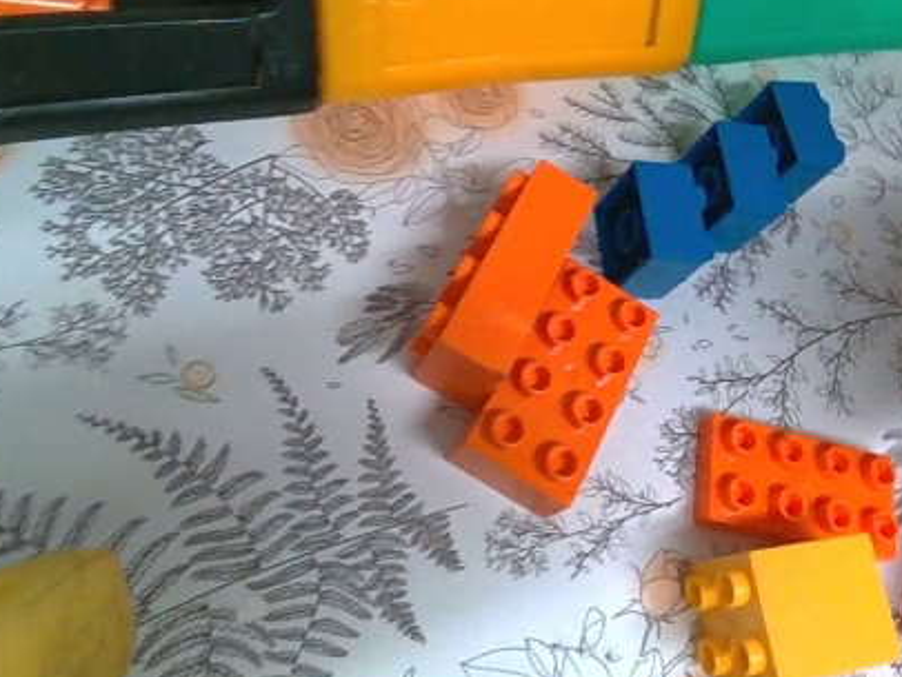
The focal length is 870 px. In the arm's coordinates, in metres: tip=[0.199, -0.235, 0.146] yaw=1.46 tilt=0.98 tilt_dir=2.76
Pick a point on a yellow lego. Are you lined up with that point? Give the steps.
Yellow lego: at (798, 611)
Spot straight below the gripper: (351, 656)
Offset right in the image ≈ 0.104 m
Offset up in the image ≈ 0.010 m
Image right, in the arm's axes = (cos(yaw), sin(yaw)) = (cos(1.46), sin(1.46)) = (0.111, 0.994)
Image up, in the arm's axes = (-sin(yaw), cos(yaw)) = (-0.994, 0.111)
Move = offset right * image right + offset up * image up = 0.104 * (0.111, 0.994) + 0.010 * (-0.994, 0.111) = (0.002, 0.104) m
Target = tip + move = (0.199, -0.235) + (0.002, 0.104) = (0.201, -0.131) m
Length of the move = sqrt(0.002^2 + 0.104^2) = 0.104 m
Lined up (within 0.02 m)? 0.104 >= 0.02, so no
